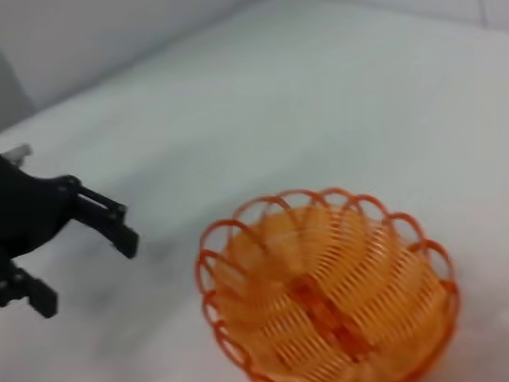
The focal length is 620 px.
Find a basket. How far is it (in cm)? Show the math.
Location: (326, 294)
Opposite edges: (200, 290), (457, 290)
Span in pixels = 457 − 200 = 257 px
Actual span ≈ 14.4 cm
Distance from the camera = focal length × actual span / span in pixels = 620 × 14.4 / 257 = 34.7 cm
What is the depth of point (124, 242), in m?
0.431
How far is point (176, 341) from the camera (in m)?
0.401
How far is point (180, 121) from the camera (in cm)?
67.2
